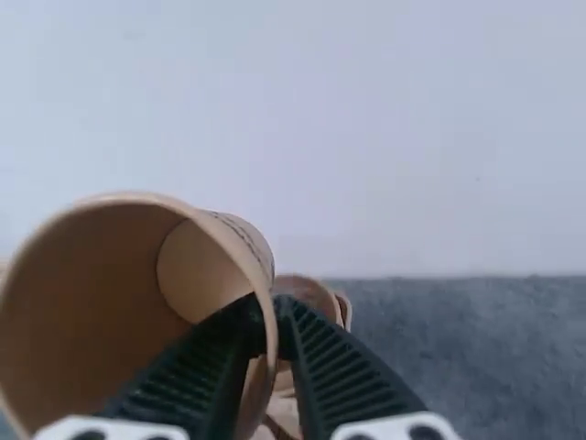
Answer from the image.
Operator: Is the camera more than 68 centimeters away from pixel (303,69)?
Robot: No
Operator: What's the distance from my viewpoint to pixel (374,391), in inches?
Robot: Approx. 3.4 inches
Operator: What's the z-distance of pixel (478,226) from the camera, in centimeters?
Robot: Approx. 40.4 centimeters
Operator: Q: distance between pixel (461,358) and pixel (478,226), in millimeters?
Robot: Approx. 126 millimeters
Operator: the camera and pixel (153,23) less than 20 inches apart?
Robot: Yes
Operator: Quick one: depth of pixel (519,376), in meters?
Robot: Approx. 0.365 meters
